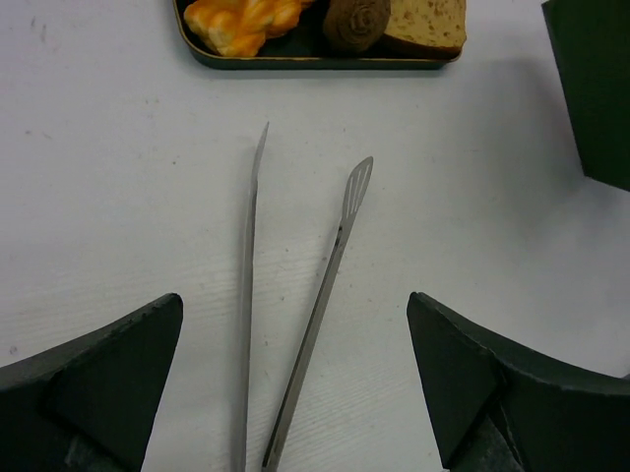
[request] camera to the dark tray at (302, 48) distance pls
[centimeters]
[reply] 38.4 cm
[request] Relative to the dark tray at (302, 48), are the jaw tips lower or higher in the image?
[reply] lower
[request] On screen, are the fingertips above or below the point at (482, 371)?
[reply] above
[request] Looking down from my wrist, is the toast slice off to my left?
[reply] no
